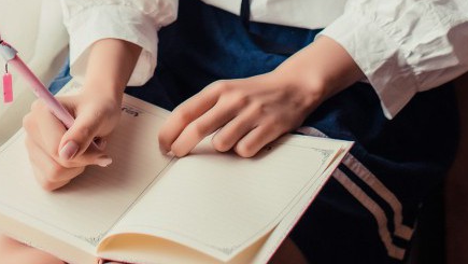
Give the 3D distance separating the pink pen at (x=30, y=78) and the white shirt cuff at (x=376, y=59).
30.6 centimeters

